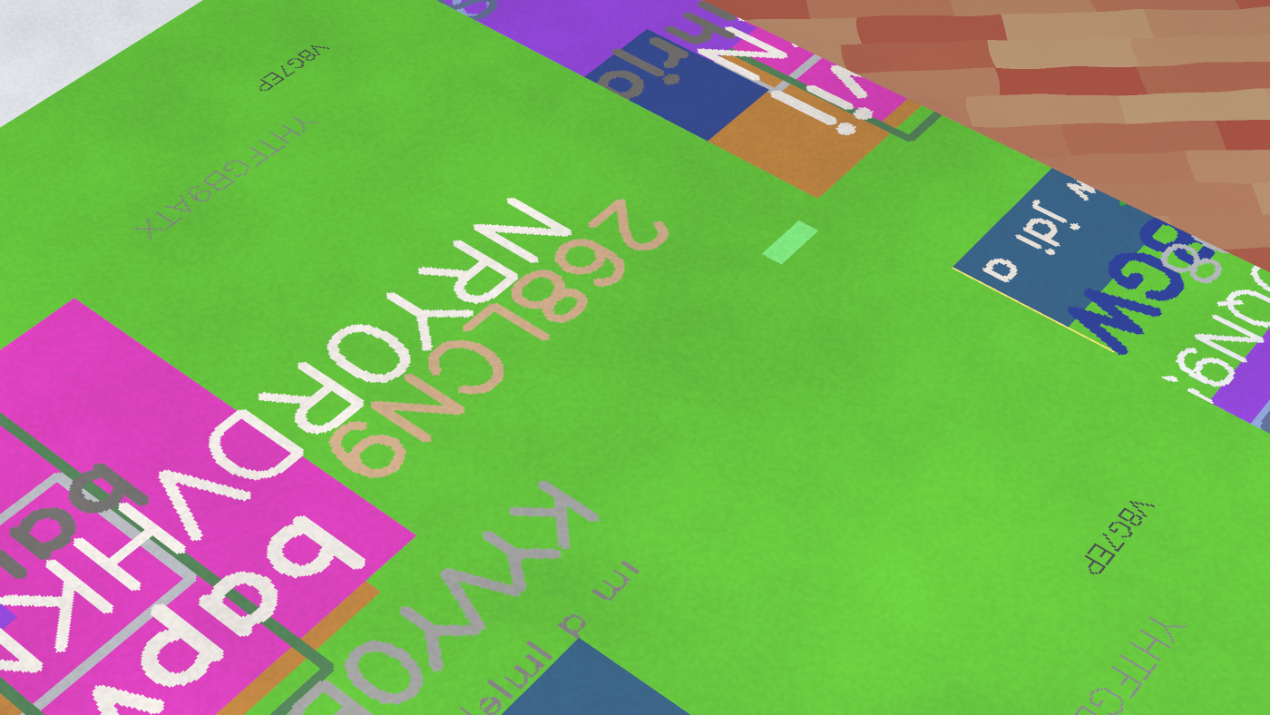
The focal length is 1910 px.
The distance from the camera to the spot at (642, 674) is 24 cm.
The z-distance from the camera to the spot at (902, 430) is 26 cm.
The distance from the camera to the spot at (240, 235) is 29 cm.
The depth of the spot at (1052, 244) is 29 cm.
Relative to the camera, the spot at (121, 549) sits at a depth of 25 cm.
